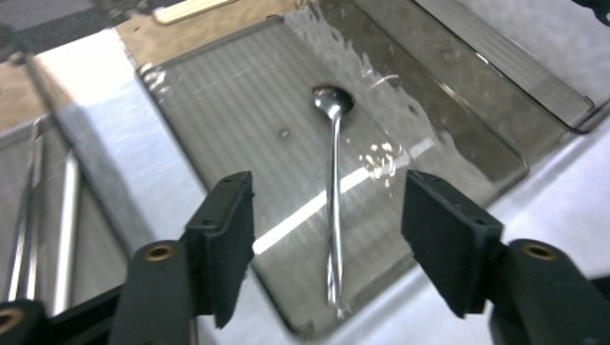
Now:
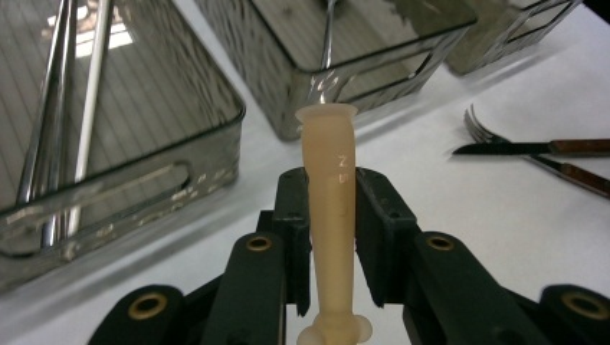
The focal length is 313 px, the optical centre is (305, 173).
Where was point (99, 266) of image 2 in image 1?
out of view
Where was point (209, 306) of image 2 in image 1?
on the gripper
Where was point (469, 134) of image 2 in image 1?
hidden
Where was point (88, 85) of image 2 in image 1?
[58, 295]
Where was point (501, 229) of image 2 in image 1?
out of view
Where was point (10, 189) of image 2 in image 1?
out of view
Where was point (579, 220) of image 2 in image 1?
out of view
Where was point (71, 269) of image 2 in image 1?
out of view
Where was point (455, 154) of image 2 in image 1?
hidden
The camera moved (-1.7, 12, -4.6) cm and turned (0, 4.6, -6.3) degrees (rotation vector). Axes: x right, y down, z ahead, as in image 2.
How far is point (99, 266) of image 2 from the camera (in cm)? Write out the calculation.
Match in image 1: out of view, so can't triangulate
Depth ≈ 17.8 cm
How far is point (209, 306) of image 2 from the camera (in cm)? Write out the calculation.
Match in image 1: it moves with the camera, so can't triangulate
Depth ≈ 6.6 cm
